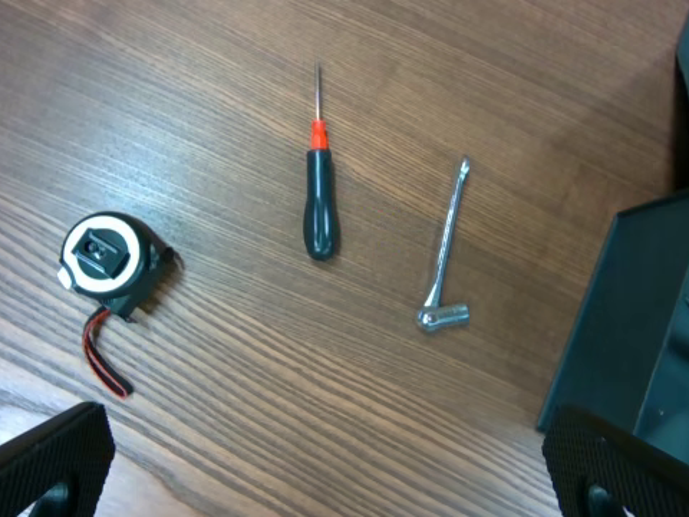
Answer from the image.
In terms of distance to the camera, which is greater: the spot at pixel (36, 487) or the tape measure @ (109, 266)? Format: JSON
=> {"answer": "tape measure @ (109, 266)"}
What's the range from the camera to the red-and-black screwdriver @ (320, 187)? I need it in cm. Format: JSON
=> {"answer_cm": 31.4}
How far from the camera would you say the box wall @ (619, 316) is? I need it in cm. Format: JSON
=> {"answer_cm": 30.3}
